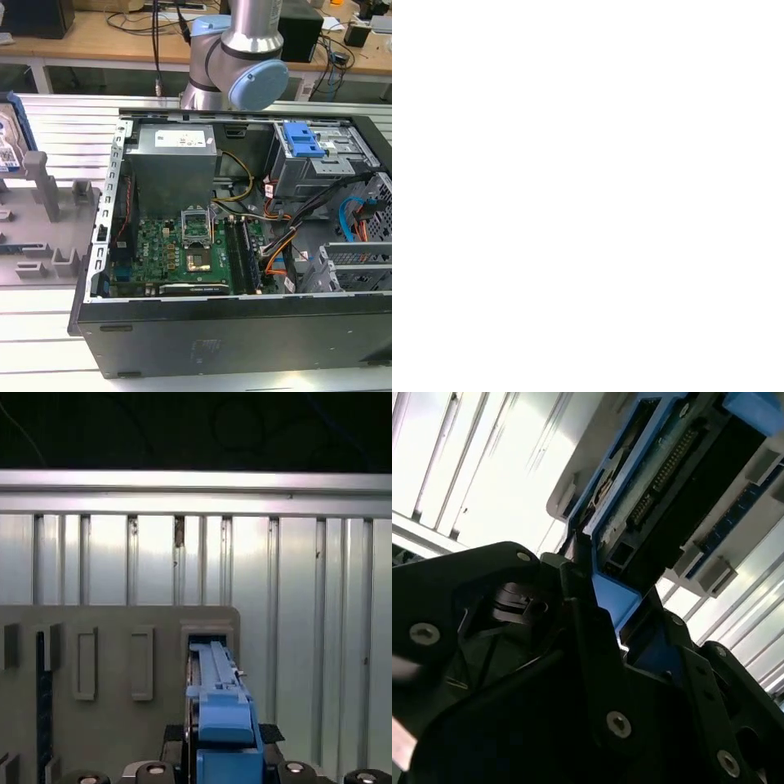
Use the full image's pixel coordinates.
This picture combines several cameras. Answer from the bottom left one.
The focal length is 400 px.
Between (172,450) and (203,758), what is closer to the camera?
(203,758)

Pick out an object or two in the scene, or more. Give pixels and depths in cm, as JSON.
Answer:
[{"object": "blue rail", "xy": [224, 745], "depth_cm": 12.3}]

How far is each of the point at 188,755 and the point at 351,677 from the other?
0.803ft

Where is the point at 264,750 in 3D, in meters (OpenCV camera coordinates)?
(0.023, 0.055, 0.133)

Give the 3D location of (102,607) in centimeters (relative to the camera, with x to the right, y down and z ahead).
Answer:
(-7.7, 1.6, 32.6)

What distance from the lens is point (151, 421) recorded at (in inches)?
46.14

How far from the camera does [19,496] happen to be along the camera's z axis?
0.335 m

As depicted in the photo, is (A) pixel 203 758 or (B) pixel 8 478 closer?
(A) pixel 203 758

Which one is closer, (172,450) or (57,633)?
(57,633)

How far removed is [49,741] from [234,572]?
20.6 cm

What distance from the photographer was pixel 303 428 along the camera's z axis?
1.167 metres

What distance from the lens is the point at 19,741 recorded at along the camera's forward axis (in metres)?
0.328

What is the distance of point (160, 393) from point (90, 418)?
0.723ft

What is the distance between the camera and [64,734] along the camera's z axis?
327 mm

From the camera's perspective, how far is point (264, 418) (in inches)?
45.95

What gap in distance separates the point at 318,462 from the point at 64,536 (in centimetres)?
101.3

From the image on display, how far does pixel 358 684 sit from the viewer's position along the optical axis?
336 mm

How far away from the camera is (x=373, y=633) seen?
0.336m
